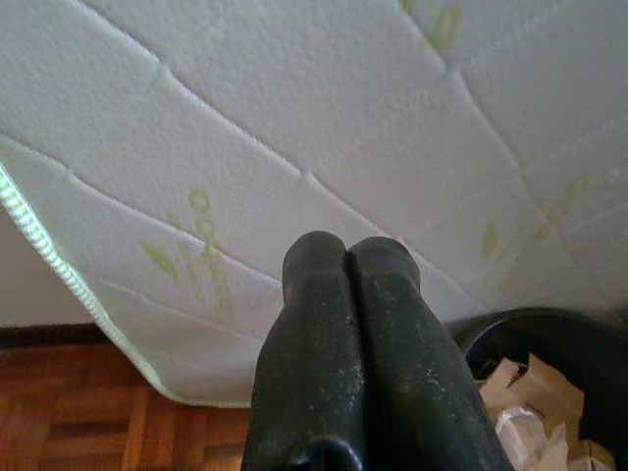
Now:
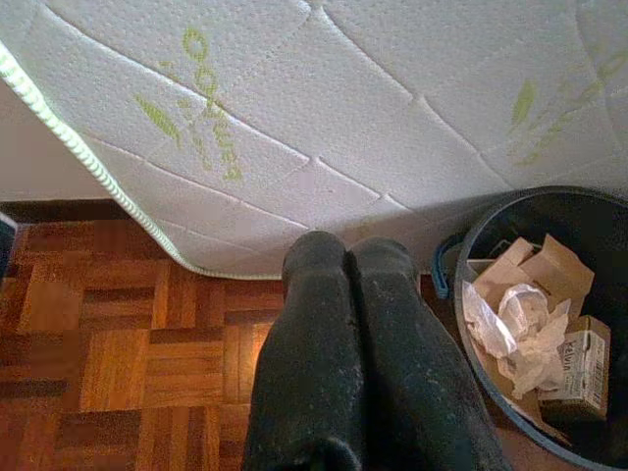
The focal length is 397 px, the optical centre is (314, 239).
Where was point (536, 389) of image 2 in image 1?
out of view
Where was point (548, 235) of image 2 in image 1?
[531, 354]
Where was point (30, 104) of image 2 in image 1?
[40, 249]
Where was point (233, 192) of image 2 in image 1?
[222, 322]
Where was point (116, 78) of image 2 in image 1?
[124, 226]
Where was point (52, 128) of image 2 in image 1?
[55, 268]
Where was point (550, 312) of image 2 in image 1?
[548, 437]
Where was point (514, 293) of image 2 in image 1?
[508, 418]
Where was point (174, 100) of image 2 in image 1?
[175, 244]
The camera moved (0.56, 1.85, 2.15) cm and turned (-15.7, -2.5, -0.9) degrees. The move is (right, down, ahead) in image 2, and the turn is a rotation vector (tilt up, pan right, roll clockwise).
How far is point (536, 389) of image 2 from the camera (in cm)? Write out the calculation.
Same point in image 1: out of view, so can't triangulate
Depth by eye: about 52.6 cm
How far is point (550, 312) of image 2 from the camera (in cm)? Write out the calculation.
Same point in image 1: (548, 437)
Lens distortion: small
Corrected for the turn = (548, 437) rotated by (15.7, 2.5, 0.9) degrees = (547, 321)
Shift in y = 321 - 312 = 9 px, too small to triangulate
Depth by eye: about 53.8 cm
